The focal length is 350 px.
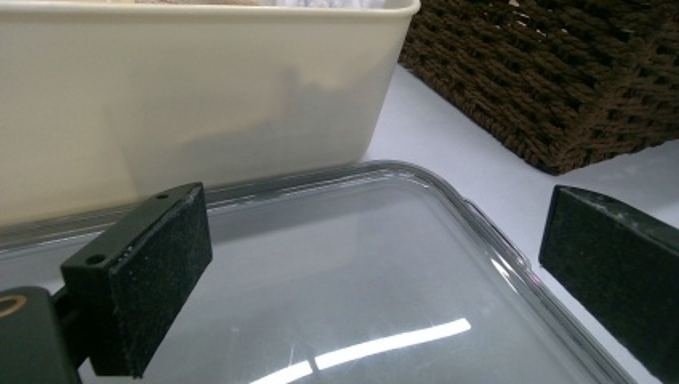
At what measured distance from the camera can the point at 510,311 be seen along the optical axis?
125mm

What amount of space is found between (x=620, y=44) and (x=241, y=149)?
16.9cm

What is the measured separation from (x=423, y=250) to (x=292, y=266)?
5.4cm

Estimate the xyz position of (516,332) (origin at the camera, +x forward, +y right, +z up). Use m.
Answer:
(0.120, 0.061, -0.049)

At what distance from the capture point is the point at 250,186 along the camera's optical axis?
152 mm

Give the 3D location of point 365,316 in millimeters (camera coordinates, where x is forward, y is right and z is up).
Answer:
(118, 9, -42)

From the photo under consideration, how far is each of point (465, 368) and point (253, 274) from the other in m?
0.076

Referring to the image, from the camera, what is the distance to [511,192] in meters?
0.180

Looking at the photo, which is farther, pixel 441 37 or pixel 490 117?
pixel 441 37

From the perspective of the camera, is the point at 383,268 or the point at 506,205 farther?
the point at 506,205

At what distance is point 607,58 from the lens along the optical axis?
0.156 meters

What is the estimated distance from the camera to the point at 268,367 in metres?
0.101

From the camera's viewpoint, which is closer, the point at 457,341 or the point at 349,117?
the point at 457,341

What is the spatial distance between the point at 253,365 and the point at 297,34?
0.341 ft

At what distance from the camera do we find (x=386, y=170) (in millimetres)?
175

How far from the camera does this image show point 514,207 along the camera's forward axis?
0.172m

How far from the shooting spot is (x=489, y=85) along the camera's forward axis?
8.40 inches

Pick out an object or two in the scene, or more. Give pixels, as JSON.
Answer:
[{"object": "clear tray", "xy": [337, 288]}]
